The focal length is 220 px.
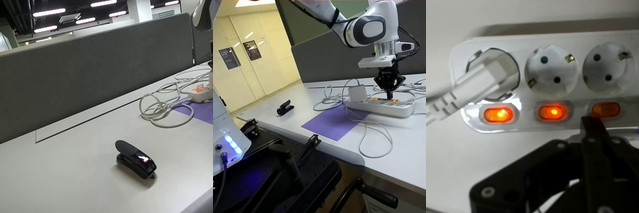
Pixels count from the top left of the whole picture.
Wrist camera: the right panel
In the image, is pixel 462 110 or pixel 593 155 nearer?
pixel 593 155

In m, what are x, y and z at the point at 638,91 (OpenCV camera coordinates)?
(0.080, -0.011, 0.158)

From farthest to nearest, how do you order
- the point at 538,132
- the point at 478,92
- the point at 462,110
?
the point at 538,132 → the point at 462,110 → the point at 478,92

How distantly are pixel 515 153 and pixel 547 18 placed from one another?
0.130 m

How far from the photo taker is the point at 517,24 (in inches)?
7.31

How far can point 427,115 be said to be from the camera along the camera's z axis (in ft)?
0.491

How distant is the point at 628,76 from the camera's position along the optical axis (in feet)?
0.527

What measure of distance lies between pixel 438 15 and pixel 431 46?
0.087 ft

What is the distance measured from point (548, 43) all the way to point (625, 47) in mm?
55

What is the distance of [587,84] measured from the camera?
167 mm

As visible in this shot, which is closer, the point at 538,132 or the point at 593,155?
the point at 593,155

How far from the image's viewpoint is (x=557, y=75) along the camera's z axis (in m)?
0.174

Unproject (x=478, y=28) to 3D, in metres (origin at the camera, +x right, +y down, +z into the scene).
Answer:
(-0.045, -0.066, 0.189)

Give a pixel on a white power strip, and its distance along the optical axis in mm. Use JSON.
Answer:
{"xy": [528, 126], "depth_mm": 172}

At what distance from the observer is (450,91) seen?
0.145 meters

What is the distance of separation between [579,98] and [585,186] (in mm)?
89

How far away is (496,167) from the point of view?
0.225 metres

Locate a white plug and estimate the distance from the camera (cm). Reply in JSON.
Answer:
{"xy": [471, 83], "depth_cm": 14.2}

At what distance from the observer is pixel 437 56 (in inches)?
7.78
